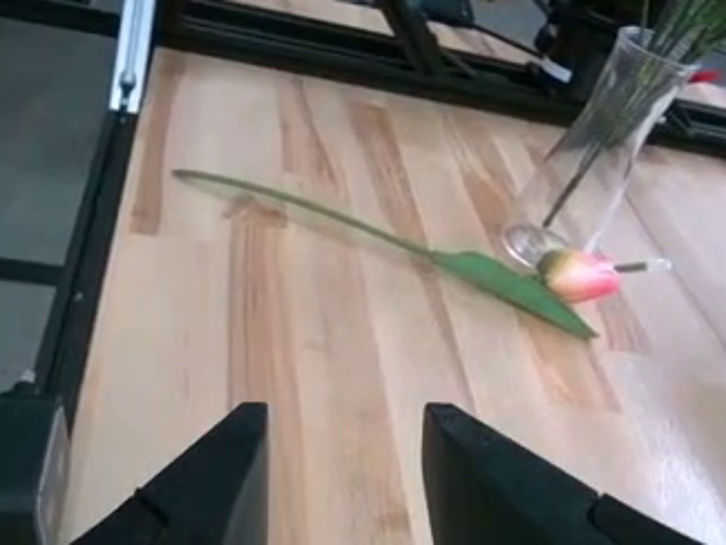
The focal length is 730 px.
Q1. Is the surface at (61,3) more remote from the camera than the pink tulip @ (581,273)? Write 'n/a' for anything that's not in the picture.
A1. yes

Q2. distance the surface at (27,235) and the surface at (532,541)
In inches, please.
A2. 63.9 inches

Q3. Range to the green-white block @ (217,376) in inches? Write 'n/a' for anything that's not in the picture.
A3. n/a

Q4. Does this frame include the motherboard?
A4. no

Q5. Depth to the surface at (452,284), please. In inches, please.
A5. 17.2 inches

